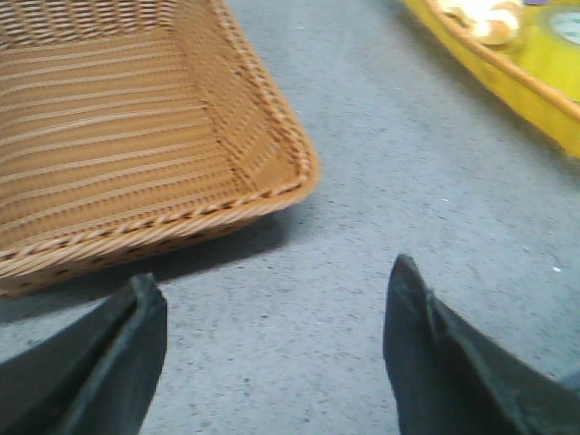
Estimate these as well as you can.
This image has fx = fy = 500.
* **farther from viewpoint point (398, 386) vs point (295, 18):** point (295, 18)
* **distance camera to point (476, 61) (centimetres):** 46.2
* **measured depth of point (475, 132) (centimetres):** 45.0
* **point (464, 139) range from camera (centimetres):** 44.4
